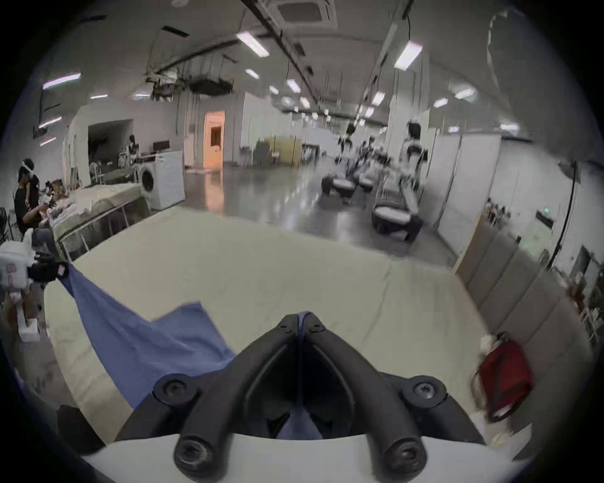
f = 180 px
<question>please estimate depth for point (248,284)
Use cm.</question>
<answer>58.4cm.</answer>
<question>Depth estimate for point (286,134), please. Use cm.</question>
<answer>665.8cm.</answer>
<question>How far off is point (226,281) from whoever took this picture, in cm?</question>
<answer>57.6cm.</answer>
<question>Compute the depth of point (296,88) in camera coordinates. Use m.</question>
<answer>5.407m.</answer>
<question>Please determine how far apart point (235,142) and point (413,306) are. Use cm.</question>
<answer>737.3cm.</answer>
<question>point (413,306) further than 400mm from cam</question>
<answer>Yes.</answer>
